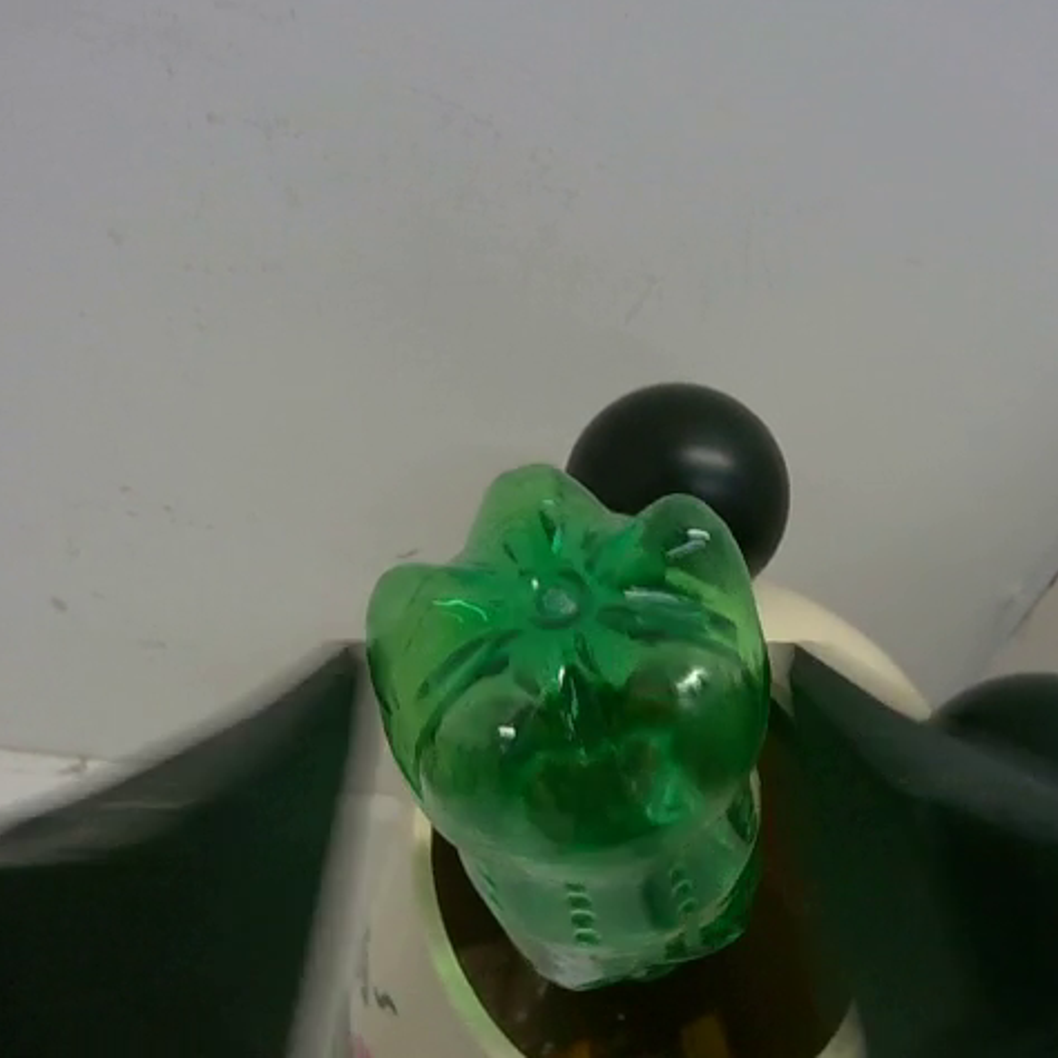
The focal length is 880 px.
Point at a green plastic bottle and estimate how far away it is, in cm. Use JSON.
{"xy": [574, 672], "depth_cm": 11.4}
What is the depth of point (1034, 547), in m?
0.452
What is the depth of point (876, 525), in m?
0.439
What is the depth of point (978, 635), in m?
0.492
